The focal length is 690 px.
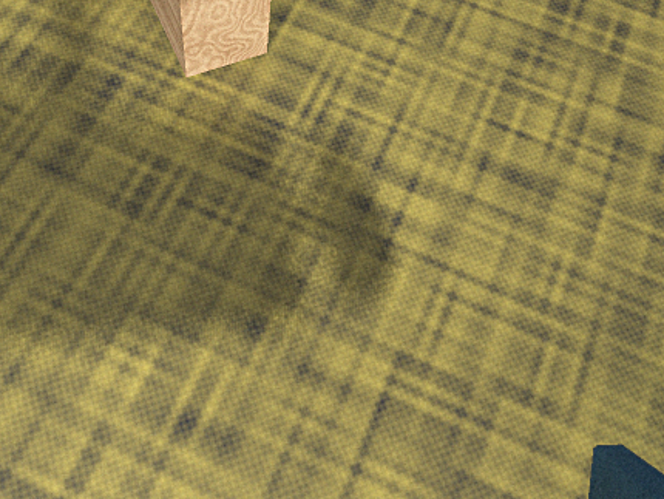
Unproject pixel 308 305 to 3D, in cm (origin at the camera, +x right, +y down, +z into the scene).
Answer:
(-0.7, 1.7, 21.3)

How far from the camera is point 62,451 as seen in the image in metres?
0.186

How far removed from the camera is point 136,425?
19.2 cm

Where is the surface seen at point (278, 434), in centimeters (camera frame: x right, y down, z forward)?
(-1.5, 5.2, 19.6)

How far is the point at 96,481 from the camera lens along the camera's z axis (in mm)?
184

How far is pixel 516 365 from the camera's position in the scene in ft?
0.703

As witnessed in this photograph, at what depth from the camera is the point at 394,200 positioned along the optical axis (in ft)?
0.761

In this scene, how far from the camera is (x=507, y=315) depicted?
0.220m

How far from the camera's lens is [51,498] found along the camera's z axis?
181mm

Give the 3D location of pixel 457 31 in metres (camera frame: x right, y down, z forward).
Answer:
(0.048, -0.084, 0.265)

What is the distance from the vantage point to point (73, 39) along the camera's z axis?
241 millimetres

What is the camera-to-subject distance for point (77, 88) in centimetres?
23.3
